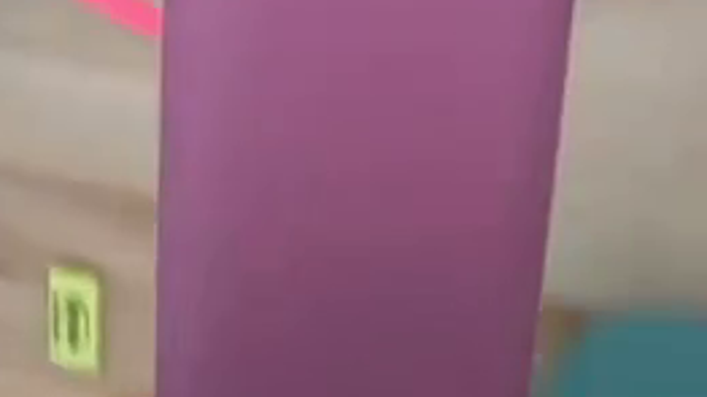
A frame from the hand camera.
shallower of the spot at [681, 379] and the spot at [120, 284]: The spot at [681, 379].
the spot at [368, 95] depth from viewpoint: 6.7 cm.
viewer distance to the spot at [522, 328]: 7.2 cm.
more distant: the spot at [55, 374] or the spot at [689, 187]: The spot at [55, 374].
the spot at [106, 79] observed depth: 29.5 cm.
the spot at [681, 379] → the spot at [522, 328] length: 20.6 cm.
est. distance the spot at [106, 79] to the spot at [55, 374]: 13.2 cm.
